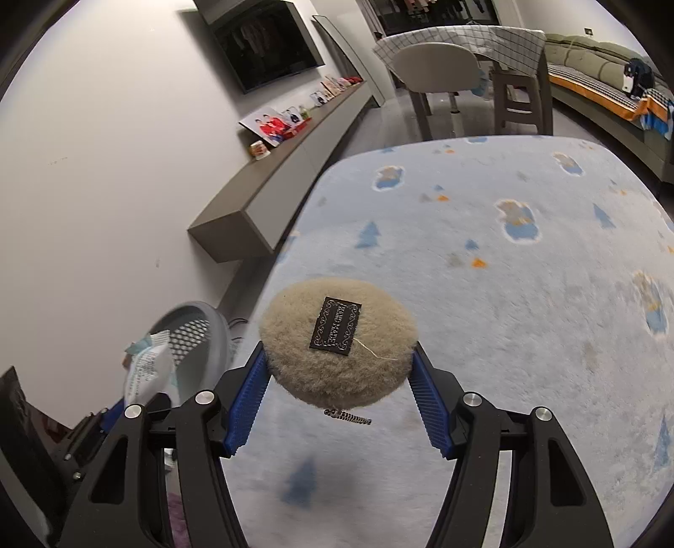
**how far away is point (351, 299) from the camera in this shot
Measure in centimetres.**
That's 11.0 cm.

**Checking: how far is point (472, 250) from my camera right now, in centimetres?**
26.5 cm or so.

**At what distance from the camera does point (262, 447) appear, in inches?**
8.3 in.

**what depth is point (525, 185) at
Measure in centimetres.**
The camera is 29.3 cm from point (525, 185).

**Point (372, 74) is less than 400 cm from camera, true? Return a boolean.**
True

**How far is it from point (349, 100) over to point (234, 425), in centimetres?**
The distance is about 225.2 cm.

